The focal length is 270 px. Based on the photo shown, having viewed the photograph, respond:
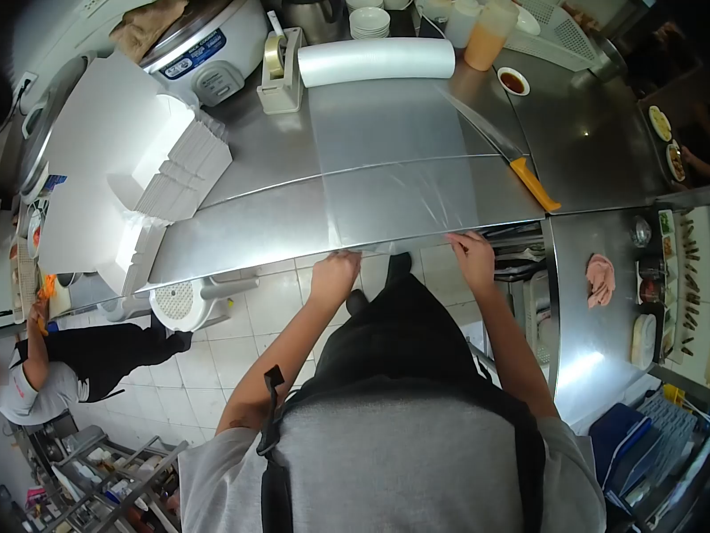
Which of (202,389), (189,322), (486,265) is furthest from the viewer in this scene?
(202,389)

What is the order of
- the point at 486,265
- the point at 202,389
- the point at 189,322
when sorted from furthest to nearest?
the point at 202,389, the point at 189,322, the point at 486,265

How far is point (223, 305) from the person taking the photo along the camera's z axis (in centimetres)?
133.6

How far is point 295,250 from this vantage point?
19.90 inches

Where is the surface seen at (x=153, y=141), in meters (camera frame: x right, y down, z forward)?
(-0.400, -0.259, 0.394)

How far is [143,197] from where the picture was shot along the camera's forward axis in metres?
0.34

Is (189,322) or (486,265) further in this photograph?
(189,322)

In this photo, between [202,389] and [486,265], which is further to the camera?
[202,389]

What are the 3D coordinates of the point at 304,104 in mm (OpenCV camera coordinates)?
(-104, -348, 504)

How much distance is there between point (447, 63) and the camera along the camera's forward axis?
0.41 meters

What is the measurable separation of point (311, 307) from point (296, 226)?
0.16 metres

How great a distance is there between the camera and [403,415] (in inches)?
7.79

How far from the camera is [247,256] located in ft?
1.68

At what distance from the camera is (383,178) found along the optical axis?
0.49m

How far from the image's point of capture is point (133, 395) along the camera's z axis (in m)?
1.37

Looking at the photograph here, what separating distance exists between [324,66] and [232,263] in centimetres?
43.6

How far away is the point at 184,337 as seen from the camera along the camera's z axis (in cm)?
133.8

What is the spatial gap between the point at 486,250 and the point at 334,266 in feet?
0.91

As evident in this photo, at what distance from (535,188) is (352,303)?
3.044 ft

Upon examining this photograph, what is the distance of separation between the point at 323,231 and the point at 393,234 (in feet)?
0.42

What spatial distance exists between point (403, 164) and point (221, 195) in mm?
380

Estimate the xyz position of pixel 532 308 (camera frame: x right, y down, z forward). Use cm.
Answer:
(59.6, 13.2, 76.9)
